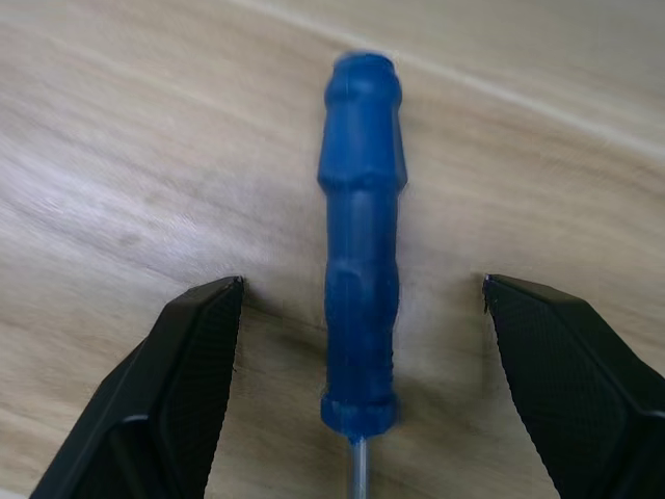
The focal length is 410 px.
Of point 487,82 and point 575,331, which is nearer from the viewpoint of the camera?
point 575,331

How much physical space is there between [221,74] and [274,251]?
0.049 m

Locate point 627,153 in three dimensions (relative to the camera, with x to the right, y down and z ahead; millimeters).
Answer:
(81, -27, 111)

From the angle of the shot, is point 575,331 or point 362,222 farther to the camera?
point 362,222

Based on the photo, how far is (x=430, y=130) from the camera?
0.359 ft

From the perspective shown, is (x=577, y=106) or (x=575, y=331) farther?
(x=577, y=106)

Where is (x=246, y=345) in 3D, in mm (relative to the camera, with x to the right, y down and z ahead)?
(-22, 24, 105)

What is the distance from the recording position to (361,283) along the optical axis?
0.095 metres

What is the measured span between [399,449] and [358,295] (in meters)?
0.043

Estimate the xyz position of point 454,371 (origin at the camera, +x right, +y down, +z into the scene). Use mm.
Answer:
(31, 31, 105)

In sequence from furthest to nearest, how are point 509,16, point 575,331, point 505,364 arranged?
point 509,16, point 505,364, point 575,331

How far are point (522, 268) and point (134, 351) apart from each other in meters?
0.093

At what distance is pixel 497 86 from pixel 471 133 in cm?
1.5

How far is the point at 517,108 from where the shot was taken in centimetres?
11.1

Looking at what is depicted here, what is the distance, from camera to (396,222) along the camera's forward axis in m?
0.100

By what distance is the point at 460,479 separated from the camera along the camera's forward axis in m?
0.103

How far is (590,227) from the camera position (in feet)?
0.358

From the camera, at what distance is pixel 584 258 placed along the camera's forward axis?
0.108m

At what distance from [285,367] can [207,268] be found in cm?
3.2

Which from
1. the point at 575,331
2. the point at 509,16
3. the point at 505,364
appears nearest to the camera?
the point at 575,331

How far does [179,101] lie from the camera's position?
10.8cm

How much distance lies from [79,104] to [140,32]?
0.025 m

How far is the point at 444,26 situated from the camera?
0.367ft
